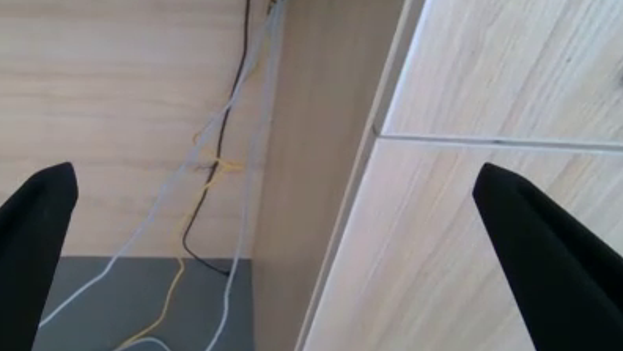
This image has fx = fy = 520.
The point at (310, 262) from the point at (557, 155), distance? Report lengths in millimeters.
257 mm

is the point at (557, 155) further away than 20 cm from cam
yes

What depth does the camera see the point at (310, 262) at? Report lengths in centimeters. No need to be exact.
57 cm

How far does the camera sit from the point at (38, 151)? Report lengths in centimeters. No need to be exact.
94 cm

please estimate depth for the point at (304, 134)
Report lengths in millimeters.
621 mm

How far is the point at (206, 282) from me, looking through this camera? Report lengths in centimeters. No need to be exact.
114 cm

